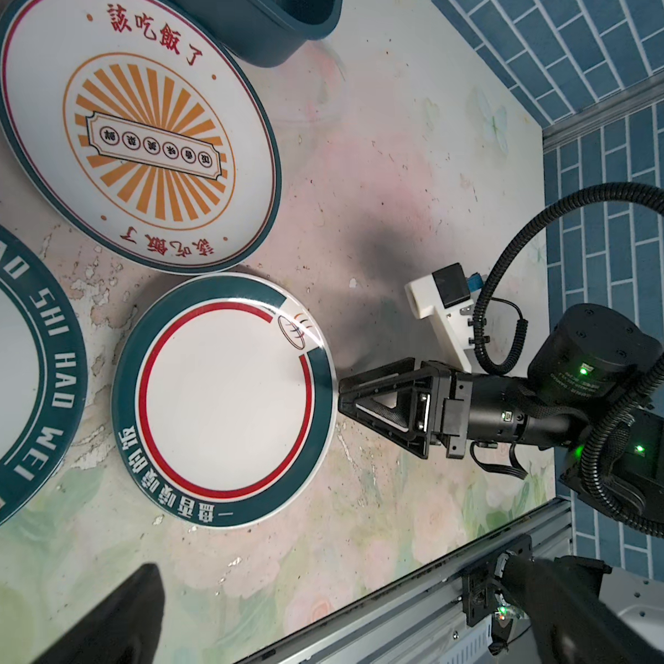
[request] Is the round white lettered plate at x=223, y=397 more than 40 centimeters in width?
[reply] No.
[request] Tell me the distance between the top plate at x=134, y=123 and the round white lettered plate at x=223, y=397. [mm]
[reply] Straight line: 193 millimeters.
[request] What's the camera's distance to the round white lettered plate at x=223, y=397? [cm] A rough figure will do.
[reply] About 29 centimeters.
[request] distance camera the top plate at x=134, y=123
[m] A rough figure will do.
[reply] Depth: 0.26 meters.
